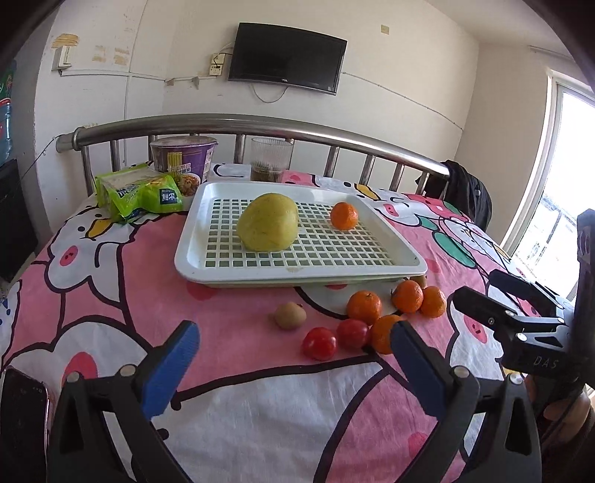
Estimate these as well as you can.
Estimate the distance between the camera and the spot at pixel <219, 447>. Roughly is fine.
11 centimetres
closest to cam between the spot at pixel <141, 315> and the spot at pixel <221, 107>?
the spot at pixel <141, 315>
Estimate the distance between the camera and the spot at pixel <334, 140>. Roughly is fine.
62 centimetres
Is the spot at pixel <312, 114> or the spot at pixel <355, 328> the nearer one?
the spot at pixel <355, 328>
